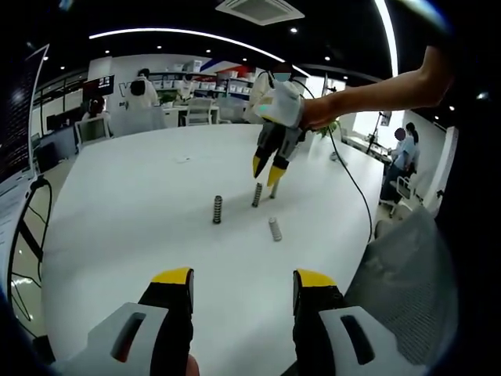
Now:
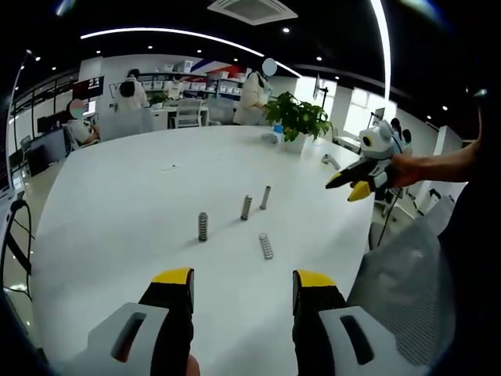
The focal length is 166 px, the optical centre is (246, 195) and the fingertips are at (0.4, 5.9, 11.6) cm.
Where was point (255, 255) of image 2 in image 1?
[265, 239]
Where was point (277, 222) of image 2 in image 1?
[287, 210]
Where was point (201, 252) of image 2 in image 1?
[214, 235]
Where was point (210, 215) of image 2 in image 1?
[224, 199]
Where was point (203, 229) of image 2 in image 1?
[217, 211]
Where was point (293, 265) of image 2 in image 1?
[300, 252]
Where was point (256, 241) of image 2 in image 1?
[266, 225]
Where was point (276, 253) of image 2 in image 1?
[284, 235]
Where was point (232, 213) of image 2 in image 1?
[244, 200]
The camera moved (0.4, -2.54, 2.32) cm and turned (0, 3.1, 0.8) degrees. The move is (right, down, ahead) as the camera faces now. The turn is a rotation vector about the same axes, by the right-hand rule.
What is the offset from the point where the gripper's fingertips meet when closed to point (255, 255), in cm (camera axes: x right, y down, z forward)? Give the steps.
In image 1: (265, 239)
Lens distortion: too large to triangulate
Depth ≈ 27.4 cm
Right of the camera ≈ 1.6 cm
Down from the camera ≈ 10.5 cm
From the fingertips = (right, down, depth) - fingertips = (1.6, 10.5, 27.4) - (0.4, 5.9, 11.6) = (1.2, 4.6, 15.8) cm
If I closed now, would that point be between the fingertips? no
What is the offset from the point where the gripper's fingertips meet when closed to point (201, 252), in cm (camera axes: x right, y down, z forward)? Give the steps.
In image 1: (214, 235)
Lens distortion: too large to triangulate
Depth ≈ 26.0 cm
Right of the camera ≈ -7.5 cm
Down from the camera ≈ 9.7 cm
From the fingertips = (right, down, depth) - fingertips = (-7.5, 9.7, 26.0) - (0.4, 5.9, 11.6) = (-7.9, 3.8, 14.4) cm
If I closed now, would that point be between the fingertips? no
